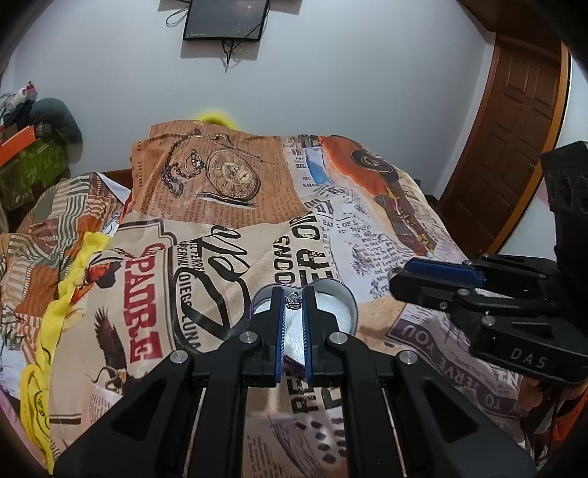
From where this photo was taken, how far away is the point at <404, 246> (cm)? 33.2 cm.
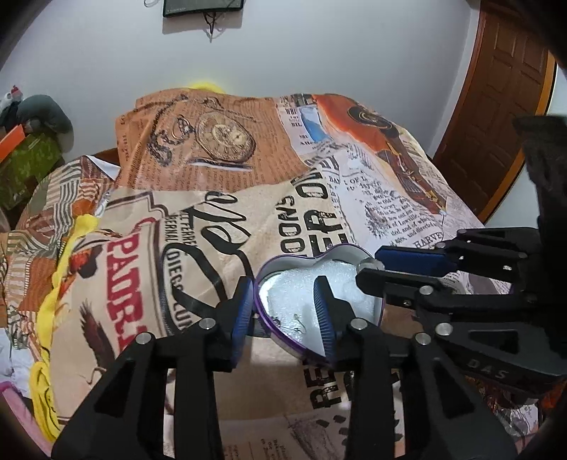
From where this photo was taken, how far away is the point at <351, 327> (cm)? 7.6 cm.
